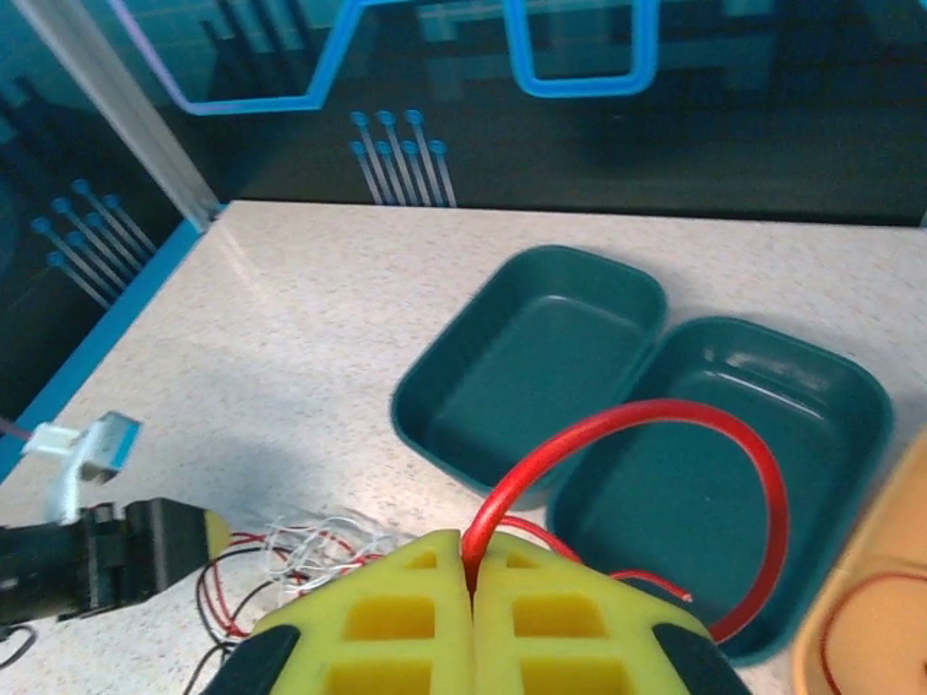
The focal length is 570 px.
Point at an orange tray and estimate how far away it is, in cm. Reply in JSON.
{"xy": [861, 645], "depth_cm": 35.5}
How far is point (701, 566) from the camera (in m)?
0.403
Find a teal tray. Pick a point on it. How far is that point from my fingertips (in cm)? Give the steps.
Where the fingertips would meet: at (474, 563), depth ≈ 9.3 cm
Teal tray: at (548, 346), depth ≈ 55.3 cm
Forward = object depth − fingertip depth = 55.3 − 9.3 = 46.0 cm
Right of the fingertips ≈ 7.9 cm
Down from the fingertips ≈ -4.1 cm
Distance = √(forward² + right² + down²) = √(46.0² + 7.9² + (-4.1)²) = 46.9 cm
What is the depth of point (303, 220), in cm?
78.5
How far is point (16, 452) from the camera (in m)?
0.651
